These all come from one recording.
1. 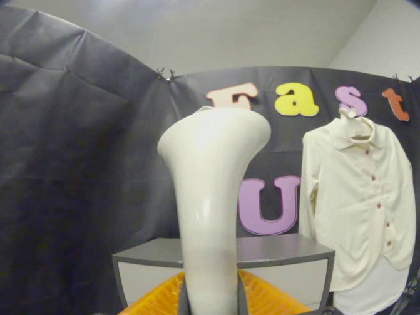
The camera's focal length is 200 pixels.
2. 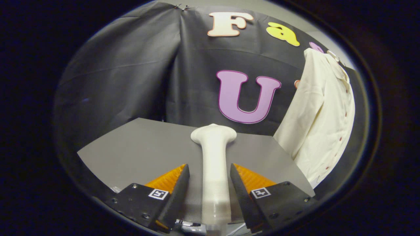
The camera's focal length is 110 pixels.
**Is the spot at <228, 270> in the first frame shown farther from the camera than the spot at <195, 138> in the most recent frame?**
No.

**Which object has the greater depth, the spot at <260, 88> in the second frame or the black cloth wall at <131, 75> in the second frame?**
spot at <260, 88> in the second frame

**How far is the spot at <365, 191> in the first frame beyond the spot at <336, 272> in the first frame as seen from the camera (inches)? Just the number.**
3.1

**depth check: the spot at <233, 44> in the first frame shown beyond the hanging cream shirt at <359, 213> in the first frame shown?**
Yes.

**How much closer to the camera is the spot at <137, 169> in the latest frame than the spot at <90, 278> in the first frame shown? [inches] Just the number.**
12.0

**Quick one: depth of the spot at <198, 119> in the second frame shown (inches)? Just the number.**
23.7

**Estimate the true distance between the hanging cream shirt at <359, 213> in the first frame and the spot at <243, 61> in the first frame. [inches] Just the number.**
86.8

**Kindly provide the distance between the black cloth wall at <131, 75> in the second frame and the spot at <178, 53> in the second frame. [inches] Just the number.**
10.3

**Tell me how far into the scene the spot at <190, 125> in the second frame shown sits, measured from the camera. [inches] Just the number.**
24.0

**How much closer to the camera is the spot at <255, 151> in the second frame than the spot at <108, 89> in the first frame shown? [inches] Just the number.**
16.7

